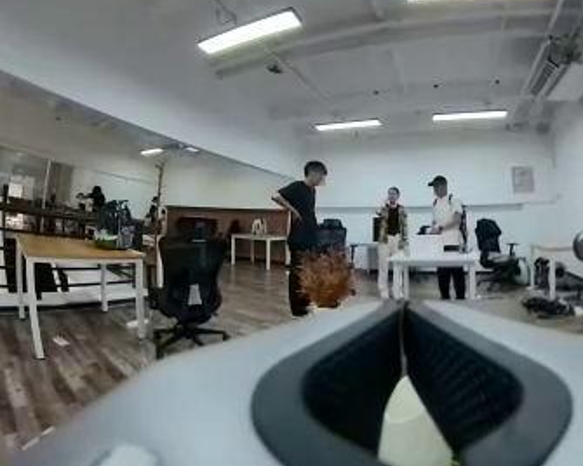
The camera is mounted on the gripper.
| sensor-to-spot at pixel 559,258 distance | 282 cm |
| nearer item, the spot at pixel 496,251 vs the spot at pixel 394,261 | the spot at pixel 394,261 |
| the spot at pixel 496,58 camera depth | 208 cm |
| less depth (the spot at pixel 281,275 vs the spot at pixel 479,115) | the spot at pixel 479,115 |
